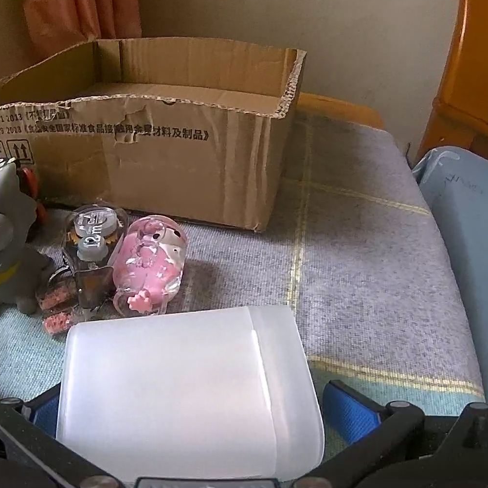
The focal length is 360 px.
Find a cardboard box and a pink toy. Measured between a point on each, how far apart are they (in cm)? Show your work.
Cardboard box: at (171, 126), depth: about 17.0 cm
Pink toy: at (150, 262), depth: about 16.4 cm
Gap in the image plane: about 7.2 cm
Depth gap = 17.0 - 16.4 = 0.6 cm
Distance = sqrt(gap in the image plane^2 + depth gap^2) = sqrt(7.2^2 + 0.6^2) = 7.2 cm
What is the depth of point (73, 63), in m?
0.326
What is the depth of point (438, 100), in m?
0.544
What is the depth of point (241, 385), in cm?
10.7
